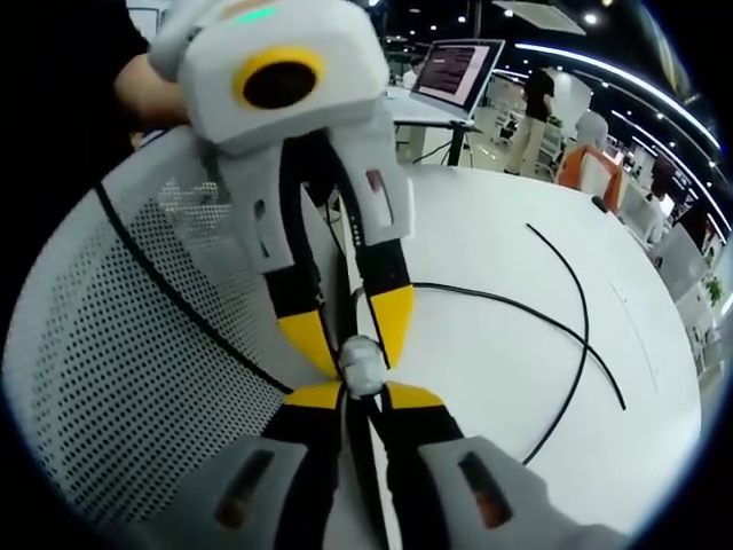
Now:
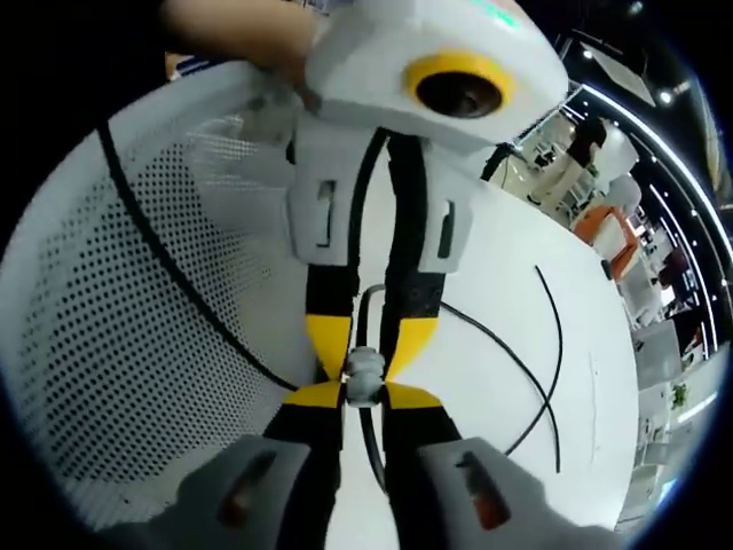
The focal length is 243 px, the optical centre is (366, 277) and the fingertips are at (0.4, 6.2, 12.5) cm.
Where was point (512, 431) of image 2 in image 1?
[561, 384]
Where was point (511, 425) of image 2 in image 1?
[557, 378]
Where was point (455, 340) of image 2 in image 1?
[468, 316]
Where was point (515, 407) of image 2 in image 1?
[555, 359]
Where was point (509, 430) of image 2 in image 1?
[556, 383]
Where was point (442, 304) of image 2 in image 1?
[440, 285]
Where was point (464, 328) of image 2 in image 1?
[473, 302]
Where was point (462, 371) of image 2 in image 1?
[485, 342]
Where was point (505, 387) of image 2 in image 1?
[537, 344]
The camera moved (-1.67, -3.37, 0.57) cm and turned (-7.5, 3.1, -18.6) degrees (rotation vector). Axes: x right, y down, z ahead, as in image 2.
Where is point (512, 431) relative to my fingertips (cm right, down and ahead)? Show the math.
Match in image 1: (561, 384)
Lens distortion: significant, but it mostly cancels in the depth
Without the rotation = (561, 384) rotated by (7.5, -3.1, 18.6) degrees = (495, 394)
Disparity in y = 394 - 431 = -37 px
Pixels from centre = 394 - 277 = 117 px
Depth = (focal length * move down - pixels from centre * move ahead) / disparity = (243 * (-3.37) - 117 * 0.57) / (-37) = (-818.91 - 66.69) / (-37) = -885.6 / (-37) = 23.9 cm
Right of the camera ≈ 20.2 cm
Down from the camera ≈ 21.2 cm
Offset = (right, down, depth) - fingertips = (20.2, 21.2, 23.9) - (0.4, 6.2, 12.5) = (19.8, 15.0, 11.4) cm
Between the fingers? no
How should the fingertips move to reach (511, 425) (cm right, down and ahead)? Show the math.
Match in image 1: (557, 378)
Lens distortion: significant, but it mostly cancels in the depth
Without the rotation = (557, 378) rotated by (7.5, -3.1, 18.6) degrees = (494, 388)
Disparity in y = 388 - 425 = -37 px
Pixels from centre = 388 - 277 = 111 px
Depth = (focal length * move down - pixels from centre * move ahead) / disparity = (243 * (-3.37) - 111 * 0.57) / (-37) = (-818.91 - 63.27) / (-37) = -882.18 / (-37) = 23.8 cm
Right of the camera ≈ 19.5 cm
Down from the camera ≈ 20.0 cm
Offset = (right, down, depth) - fingertips = (19.5, 20.0, 23.8) - (0.4, 6.2, 12.5) = (19.1, 13.8, 11.3) cm
Between the fingers? no
